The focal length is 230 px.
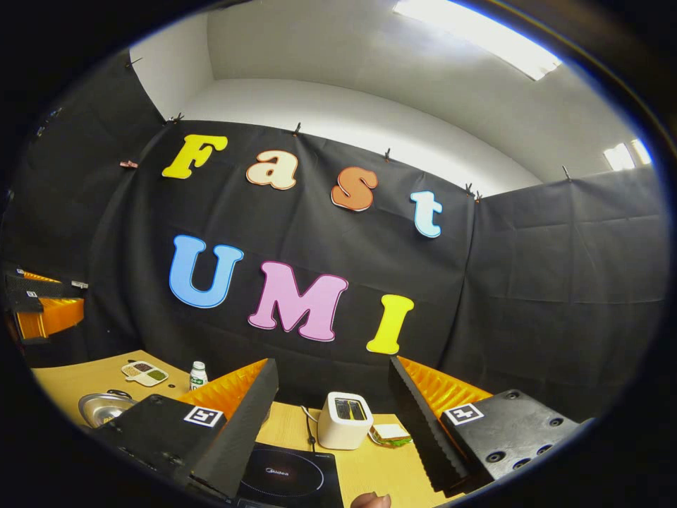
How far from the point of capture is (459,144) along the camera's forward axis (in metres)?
1.73

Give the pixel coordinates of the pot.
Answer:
(102, 407)

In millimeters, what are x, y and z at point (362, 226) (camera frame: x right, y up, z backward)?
(112, 145, -1032)

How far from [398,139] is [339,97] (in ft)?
2.09

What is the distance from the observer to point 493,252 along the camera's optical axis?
941 mm

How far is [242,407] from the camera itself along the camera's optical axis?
0.263 ft

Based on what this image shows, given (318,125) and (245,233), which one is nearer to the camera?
(245,233)

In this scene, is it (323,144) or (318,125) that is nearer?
(323,144)

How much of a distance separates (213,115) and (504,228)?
193.9 centimetres

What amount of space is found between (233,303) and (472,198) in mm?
1435

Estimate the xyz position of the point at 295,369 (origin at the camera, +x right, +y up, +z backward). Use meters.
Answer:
(-0.182, -0.566, -0.853)

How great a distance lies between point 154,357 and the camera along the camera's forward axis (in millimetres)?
663

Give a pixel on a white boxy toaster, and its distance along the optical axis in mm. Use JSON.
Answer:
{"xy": [345, 421], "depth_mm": 443}

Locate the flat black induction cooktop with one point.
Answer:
(293, 480)

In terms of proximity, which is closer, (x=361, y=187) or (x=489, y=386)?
(x=489, y=386)

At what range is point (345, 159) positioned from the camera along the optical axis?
1.11m

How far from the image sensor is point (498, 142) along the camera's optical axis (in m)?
1.78

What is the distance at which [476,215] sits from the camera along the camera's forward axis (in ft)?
3.68

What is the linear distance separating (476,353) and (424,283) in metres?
0.47

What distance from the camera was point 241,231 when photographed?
0.93m
